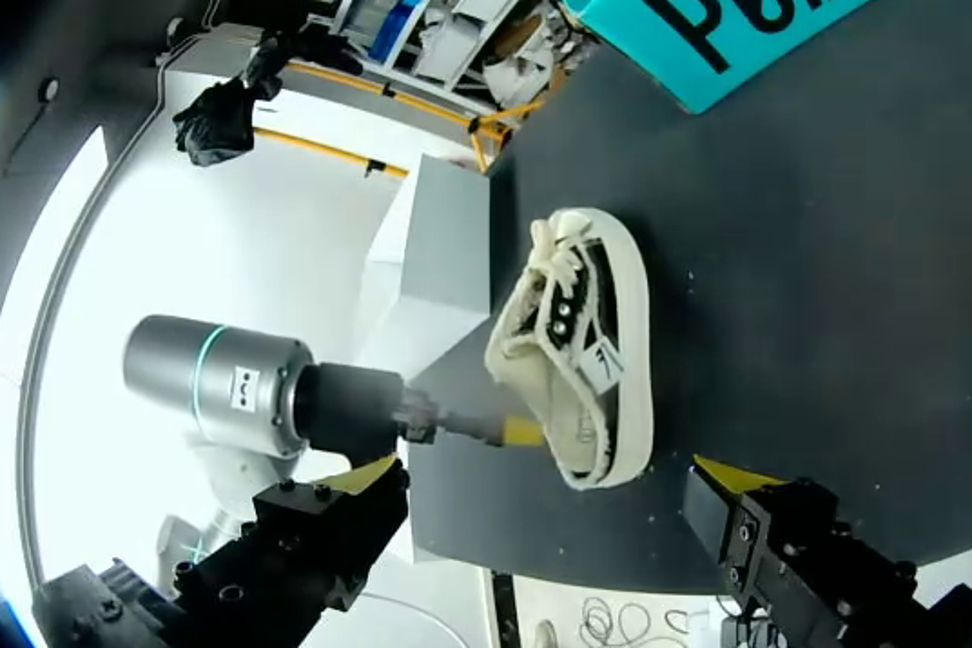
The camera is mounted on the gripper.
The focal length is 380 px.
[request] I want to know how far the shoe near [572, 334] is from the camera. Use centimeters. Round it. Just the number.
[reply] 29
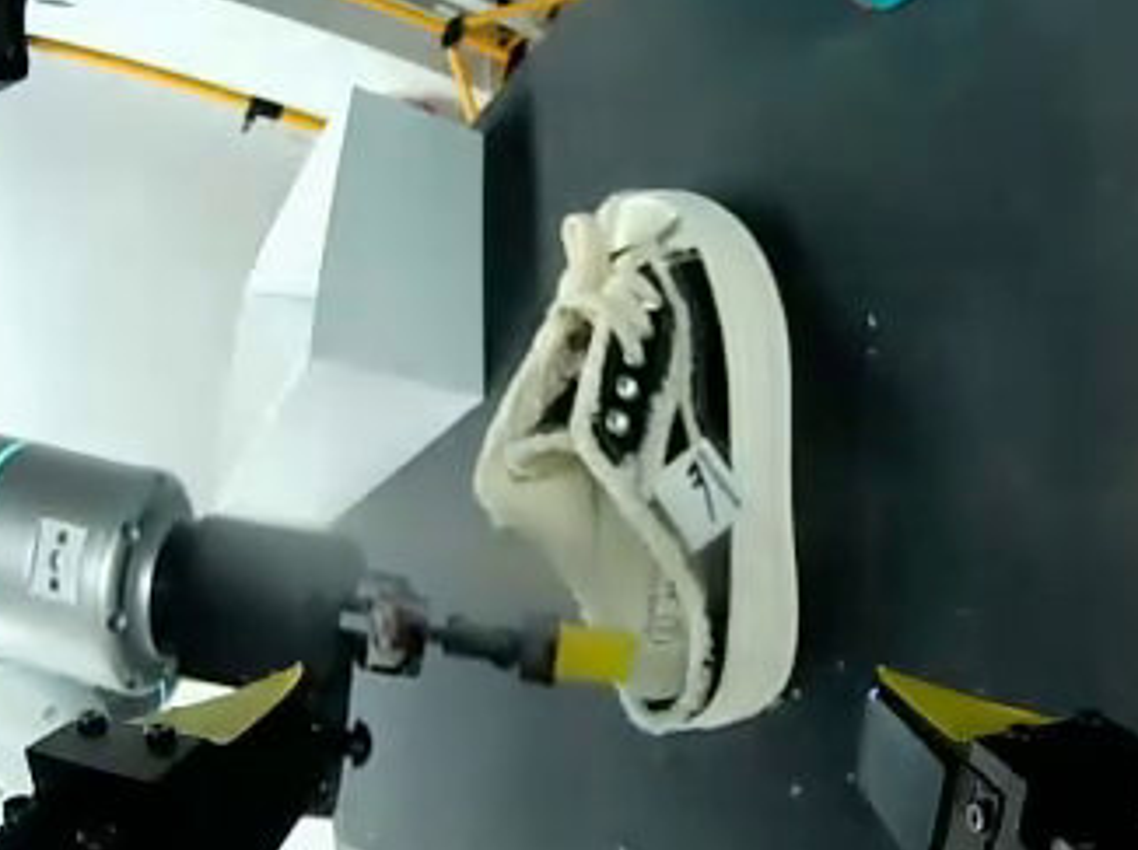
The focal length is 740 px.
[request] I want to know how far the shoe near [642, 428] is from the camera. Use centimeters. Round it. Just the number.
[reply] 29
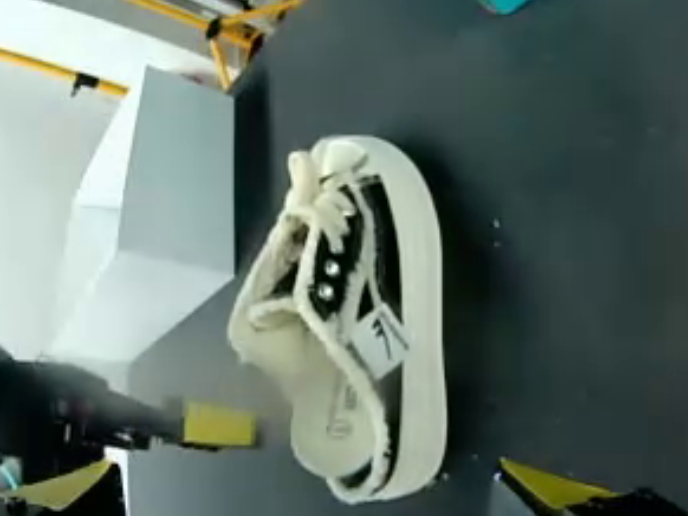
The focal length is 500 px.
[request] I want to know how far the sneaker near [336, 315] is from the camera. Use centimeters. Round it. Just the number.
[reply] 29
